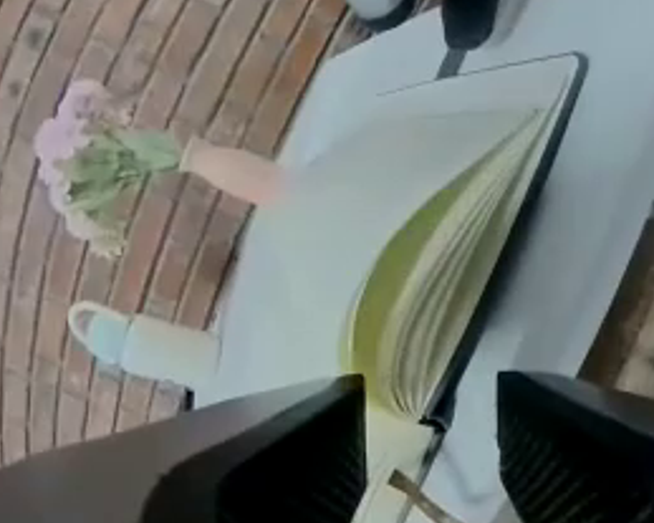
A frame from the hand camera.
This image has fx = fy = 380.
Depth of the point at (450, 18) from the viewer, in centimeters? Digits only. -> 14
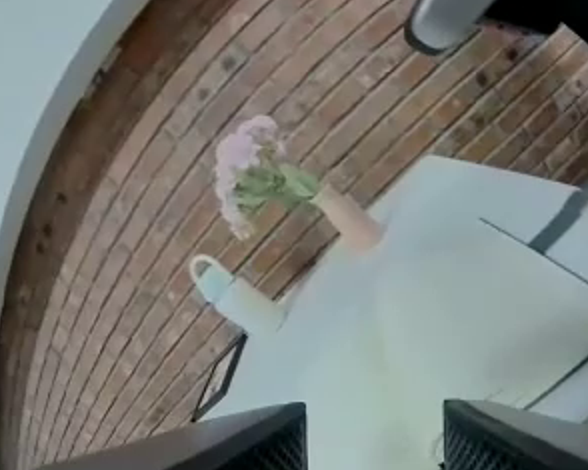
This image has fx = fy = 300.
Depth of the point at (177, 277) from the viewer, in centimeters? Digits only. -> 80
